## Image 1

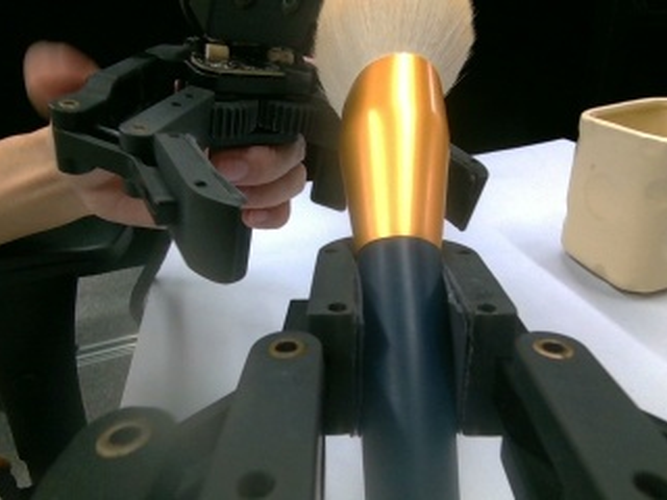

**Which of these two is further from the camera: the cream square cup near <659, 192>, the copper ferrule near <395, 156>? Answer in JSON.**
{"result": "cream square cup"}

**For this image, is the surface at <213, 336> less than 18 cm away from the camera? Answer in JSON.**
{"result": false}

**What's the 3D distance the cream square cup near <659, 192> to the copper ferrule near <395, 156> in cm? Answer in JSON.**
{"result_cm": 24.0}

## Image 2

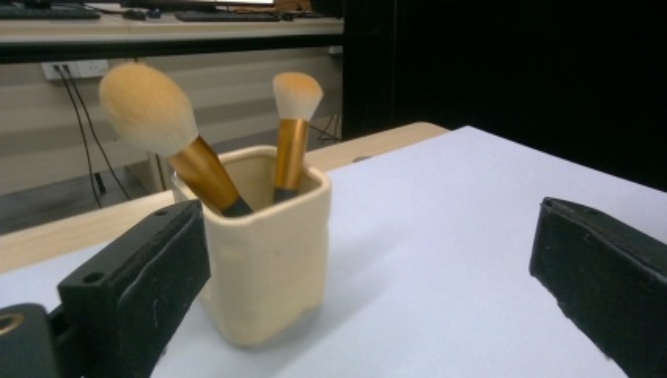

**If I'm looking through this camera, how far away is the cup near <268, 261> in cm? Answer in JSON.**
{"result_cm": 19.6}

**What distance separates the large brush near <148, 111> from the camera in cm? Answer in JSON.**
{"result_cm": 17.7}

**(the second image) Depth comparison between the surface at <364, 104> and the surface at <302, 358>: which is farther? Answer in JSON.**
{"result": "surface at <364, 104>"}

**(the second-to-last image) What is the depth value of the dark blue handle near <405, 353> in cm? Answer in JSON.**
{"result_cm": 7.5}

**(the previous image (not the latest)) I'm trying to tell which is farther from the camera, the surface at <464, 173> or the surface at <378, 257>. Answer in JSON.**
{"result": "surface at <464, 173>"}

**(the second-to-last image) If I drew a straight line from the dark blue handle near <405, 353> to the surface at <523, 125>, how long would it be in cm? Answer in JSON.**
{"result_cm": 93.7}

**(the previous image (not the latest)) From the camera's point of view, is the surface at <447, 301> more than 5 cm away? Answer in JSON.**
{"result": true}

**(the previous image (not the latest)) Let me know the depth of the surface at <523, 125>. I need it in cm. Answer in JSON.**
{"result_cm": 89.2}

